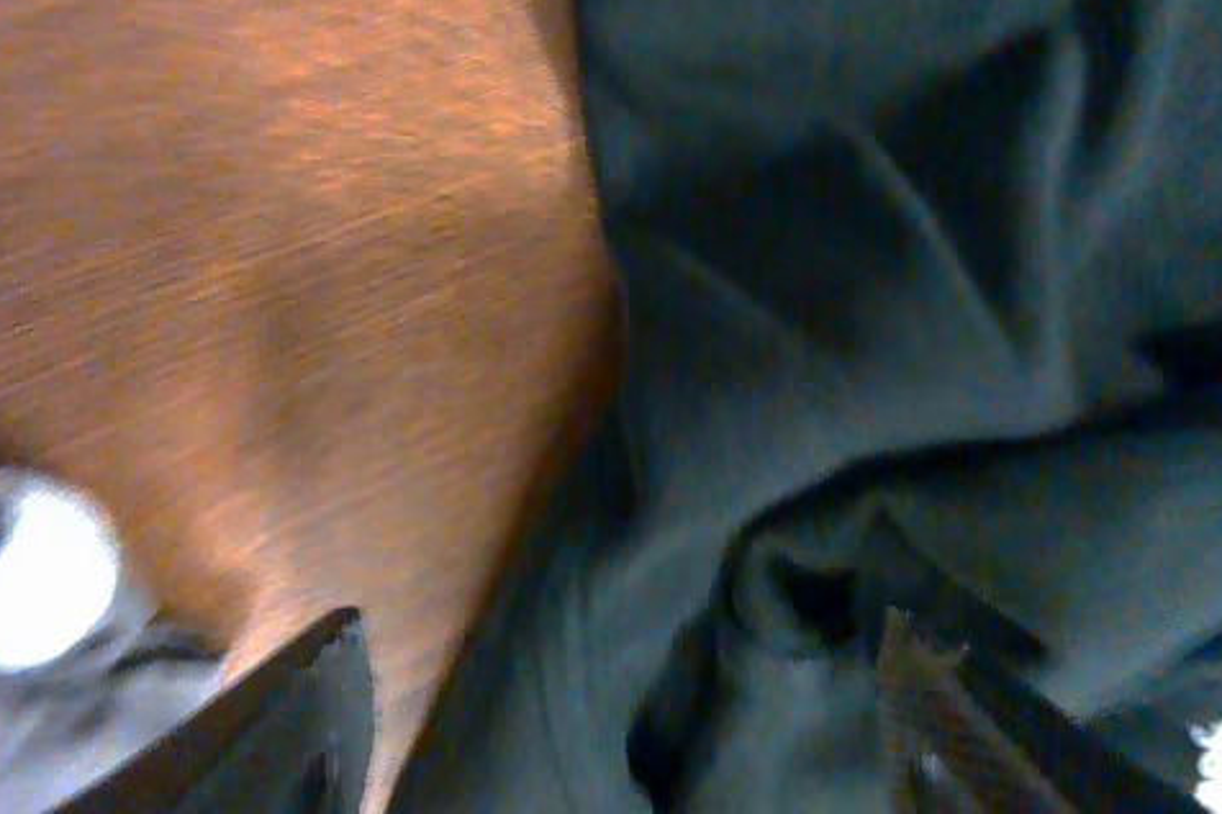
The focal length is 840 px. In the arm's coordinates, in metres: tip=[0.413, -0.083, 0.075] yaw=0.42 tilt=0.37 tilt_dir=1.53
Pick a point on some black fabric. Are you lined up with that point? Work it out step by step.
Black fabric: pixel (1020, 134)
Where the gripper would land: (557, 461)
Error right in the image ≈ 0.101 m
Error up in the image ≈ 0.071 m
Image right, in the arm's axes = (cos(yaw), sin(yaw)) = (cos(0.42), sin(0.42)) = (0.913, 0.408)
Image up, in the arm's axes = (-sin(yaw), cos(yaw)) = (-0.408, 0.913)
Move = error right * image right + error up * image up = 0.101 * (0.913, 0.408) + 0.071 * (-0.408, 0.913) = (0.063, 0.106) m
Target = tip + move = (0.413, -0.083) + (0.063, 0.106) = (0.476, 0.023) m
Length of the move = sqrt(0.063^2 + 0.106^2) = 0.123 m
Lined up (within 0.02 m)? 0.123 >= 0.02, so no
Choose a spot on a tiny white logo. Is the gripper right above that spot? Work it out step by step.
Tiny white logo: pixel (1213, 735)
Where the gripper would land: (557, 461)
Error right in the image ≈ 0.175 m
Error up in the image ≈ -0.081 m
Image right, in the arm's axes = (cos(yaw), sin(yaw)) = (cos(0.42), sin(0.42)) = (0.913, 0.408)
Image up, in the arm's axes = (-sin(yaw), cos(yaw)) = (-0.408, 0.913)
Move = error right * image right + error up * image up = 0.175 * (0.913, 0.408) + (-0.081) * (-0.408, 0.913) = (0.193, -0.003) m
Target = tip + move = (0.413, -0.083) + (0.193, -0.003) = (0.606, -0.086) m
Length of the move = sqrt(0.193^2 + (-0.003)^2) = 0.193 m
Lined up (within 0.02 m)? 0.193 >= 0.02, so no
